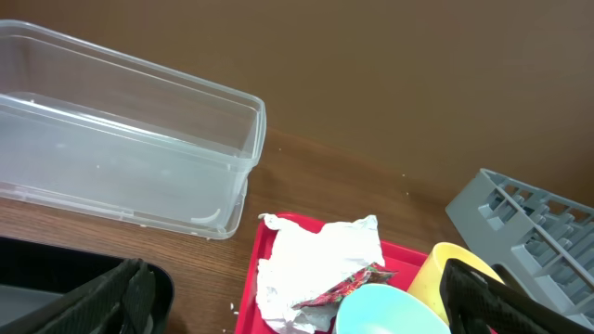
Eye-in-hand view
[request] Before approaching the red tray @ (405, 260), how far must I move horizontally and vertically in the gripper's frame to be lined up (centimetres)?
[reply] right 14.3 cm, down 21.3 cm
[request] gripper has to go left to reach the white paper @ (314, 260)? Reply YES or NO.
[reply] NO
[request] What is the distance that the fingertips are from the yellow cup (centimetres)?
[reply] around 24.2 cm
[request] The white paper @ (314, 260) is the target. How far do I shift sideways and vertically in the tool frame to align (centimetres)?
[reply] right 1.8 cm, down 15.4 cm
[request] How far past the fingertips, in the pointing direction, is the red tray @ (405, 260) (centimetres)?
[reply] around 23.4 cm
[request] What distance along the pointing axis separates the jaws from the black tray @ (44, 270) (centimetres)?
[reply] around 8.9 cm
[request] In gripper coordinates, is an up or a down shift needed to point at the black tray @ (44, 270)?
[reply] down
